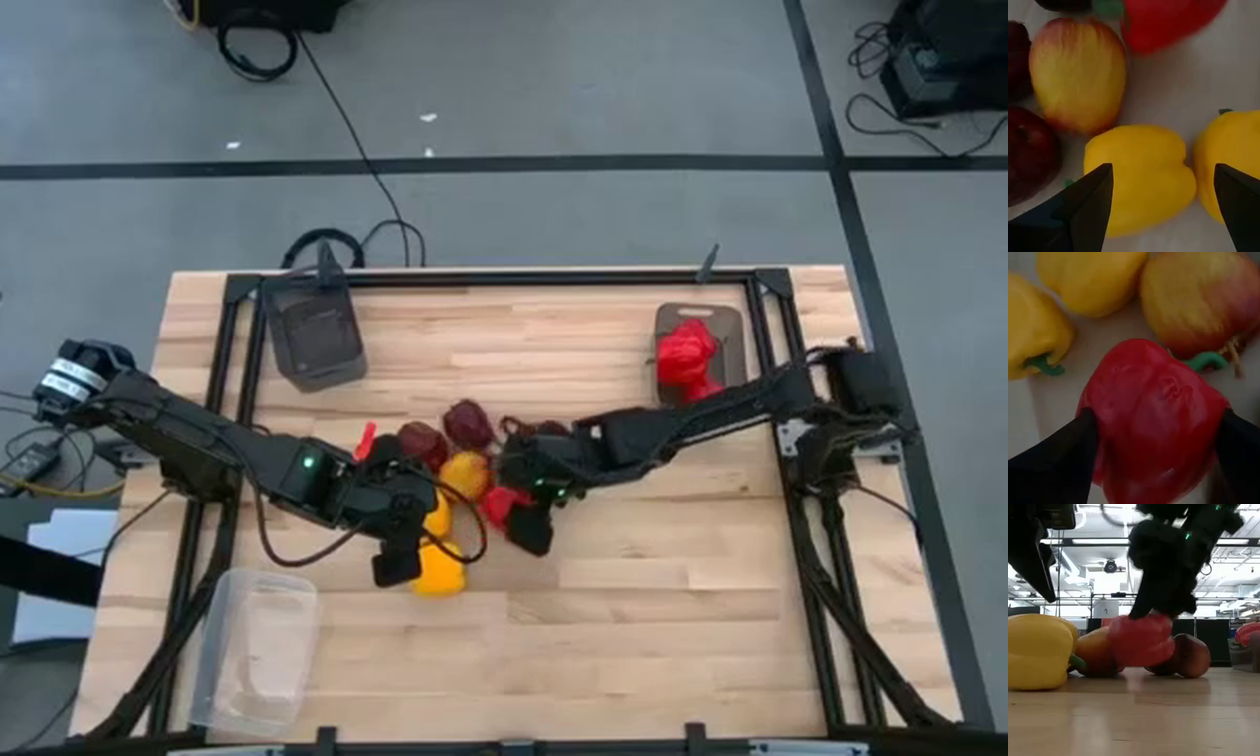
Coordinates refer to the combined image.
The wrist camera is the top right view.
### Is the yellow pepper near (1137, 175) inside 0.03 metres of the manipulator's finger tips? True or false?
false

